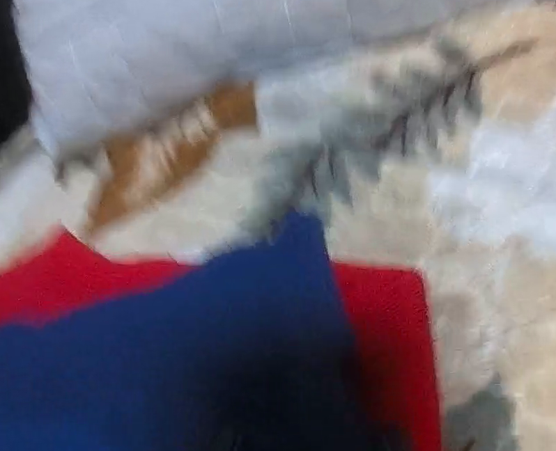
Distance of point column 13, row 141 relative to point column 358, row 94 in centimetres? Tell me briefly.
Around 40.4 cm, point to point.
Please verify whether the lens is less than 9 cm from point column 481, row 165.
Nope.
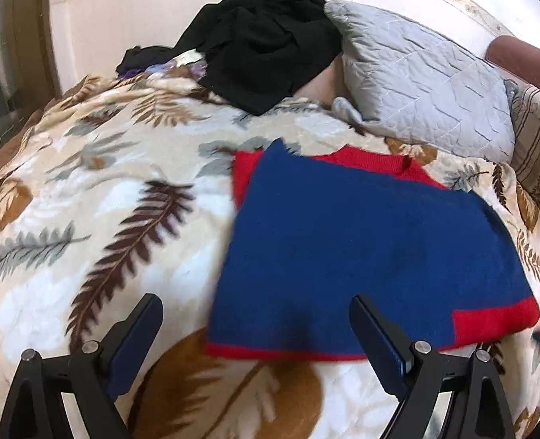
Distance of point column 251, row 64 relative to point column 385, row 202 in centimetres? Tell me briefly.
Around 39.6 cm, point to point.
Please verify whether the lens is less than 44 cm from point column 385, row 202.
Yep.
